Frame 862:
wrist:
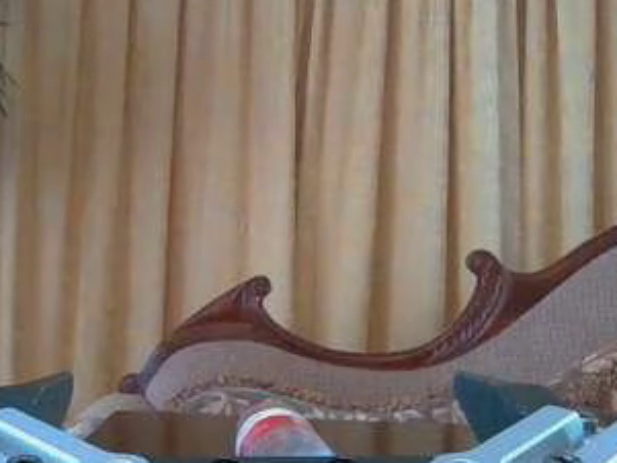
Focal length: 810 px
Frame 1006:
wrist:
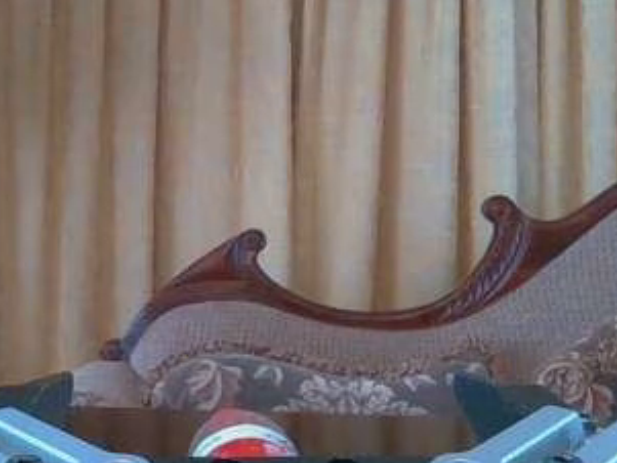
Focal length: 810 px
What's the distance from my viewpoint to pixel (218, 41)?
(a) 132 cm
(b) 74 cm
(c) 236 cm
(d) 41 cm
c

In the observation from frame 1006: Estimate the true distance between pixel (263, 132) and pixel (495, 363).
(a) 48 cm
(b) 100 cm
b

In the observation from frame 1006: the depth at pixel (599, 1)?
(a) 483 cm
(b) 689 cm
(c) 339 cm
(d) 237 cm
d

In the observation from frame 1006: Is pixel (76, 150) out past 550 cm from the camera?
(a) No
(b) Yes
a

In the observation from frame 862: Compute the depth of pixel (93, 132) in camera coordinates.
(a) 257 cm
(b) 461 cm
a

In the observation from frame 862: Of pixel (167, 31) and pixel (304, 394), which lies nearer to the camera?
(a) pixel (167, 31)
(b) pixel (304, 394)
b

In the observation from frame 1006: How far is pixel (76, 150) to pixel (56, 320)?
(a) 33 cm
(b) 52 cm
b

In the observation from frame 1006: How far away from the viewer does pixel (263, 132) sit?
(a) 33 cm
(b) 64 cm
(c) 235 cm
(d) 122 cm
c

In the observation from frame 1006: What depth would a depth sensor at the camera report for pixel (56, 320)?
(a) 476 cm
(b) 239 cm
b

